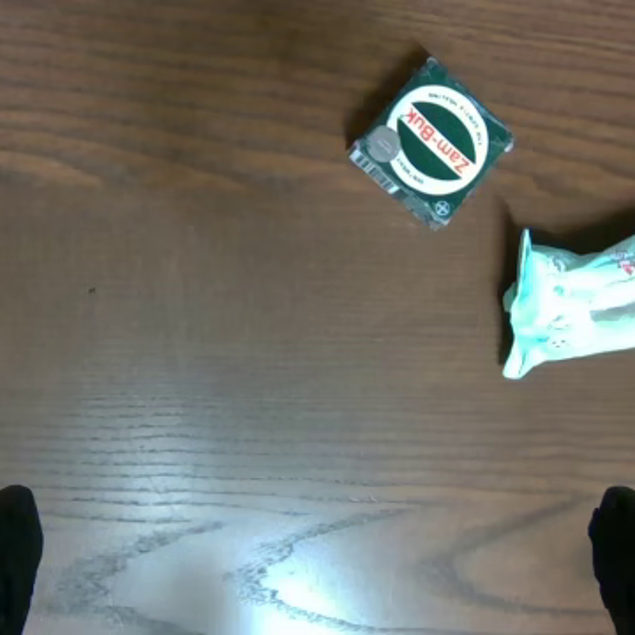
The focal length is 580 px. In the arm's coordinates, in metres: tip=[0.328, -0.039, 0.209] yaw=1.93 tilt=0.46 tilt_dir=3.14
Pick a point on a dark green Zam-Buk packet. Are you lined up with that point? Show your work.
Dark green Zam-Buk packet: pixel (431, 149)
Spot straight below the gripper: (237, 369)
Gap right in the image ≈ 0.097 m
Gap up in the image ≈ 0.117 m
Image right, in the arm's axes = (cos(yaw), sin(yaw)) = (cos(1.93), sin(1.93)) = (-0.352, 0.936)
Image up, in the arm's axes = (-sin(yaw), cos(yaw)) = (-0.936, -0.352)
Move = gap right · image right + gap up · image up = 0.097 · (-0.352, 0.936) + 0.117 · (-0.936, -0.352) = (-0.144, 0.050) m
Goal = tip + move = (0.328, -0.039) + (-0.144, 0.050) = (0.184, 0.011) m
Distance to move = √((-0.144)² + 0.050²) = 0.152 m
Lined up (within 0.02 m)? 0.152 ≥ 0.02, so no
